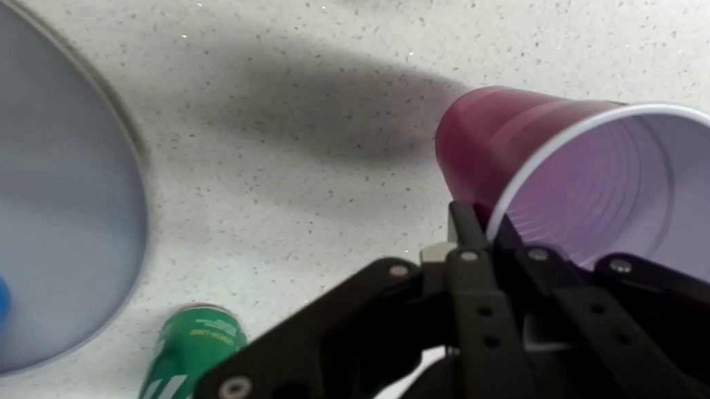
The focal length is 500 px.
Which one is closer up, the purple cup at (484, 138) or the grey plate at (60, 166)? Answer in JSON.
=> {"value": "purple cup"}
